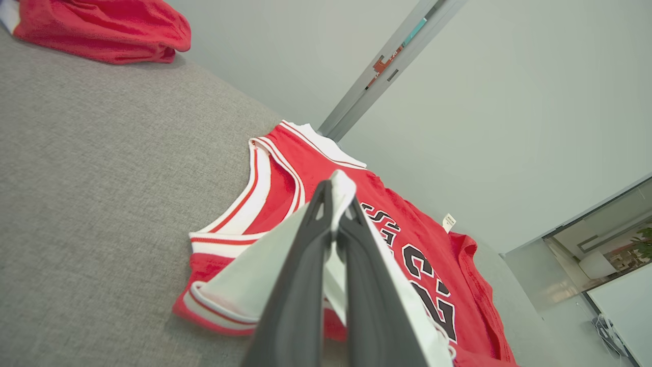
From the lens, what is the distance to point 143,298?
137mm

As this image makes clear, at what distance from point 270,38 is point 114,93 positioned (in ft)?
1.451

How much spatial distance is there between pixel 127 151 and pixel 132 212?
0.182ft

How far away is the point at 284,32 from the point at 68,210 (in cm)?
55.7

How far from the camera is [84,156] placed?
16.5 cm

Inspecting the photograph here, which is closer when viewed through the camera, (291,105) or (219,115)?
(219,115)

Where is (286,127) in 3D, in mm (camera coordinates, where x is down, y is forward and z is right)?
(-64, 334, -53)

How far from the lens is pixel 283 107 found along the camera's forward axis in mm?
680

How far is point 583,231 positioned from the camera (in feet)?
10.386

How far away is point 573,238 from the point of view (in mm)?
3260

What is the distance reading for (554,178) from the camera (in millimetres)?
824

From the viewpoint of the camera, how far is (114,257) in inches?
5.52

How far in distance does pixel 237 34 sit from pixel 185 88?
37.3cm

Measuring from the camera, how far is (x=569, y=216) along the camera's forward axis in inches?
36.83

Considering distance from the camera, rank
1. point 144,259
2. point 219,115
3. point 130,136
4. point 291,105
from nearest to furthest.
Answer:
point 144,259, point 130,136, point 219,115, point 291,105

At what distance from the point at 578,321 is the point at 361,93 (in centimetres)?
314.8

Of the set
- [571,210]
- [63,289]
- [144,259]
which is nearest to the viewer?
[63,289]

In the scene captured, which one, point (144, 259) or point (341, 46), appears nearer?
point (144, 259)

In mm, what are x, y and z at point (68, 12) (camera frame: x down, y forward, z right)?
(-143, 202, -227)

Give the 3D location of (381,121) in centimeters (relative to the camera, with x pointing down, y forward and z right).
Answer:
(-15.3, 70.7, 15.8)

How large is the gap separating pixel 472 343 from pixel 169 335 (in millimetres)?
314

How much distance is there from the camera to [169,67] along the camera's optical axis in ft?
0.954

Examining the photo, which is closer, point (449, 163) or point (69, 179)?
point (69, 179)
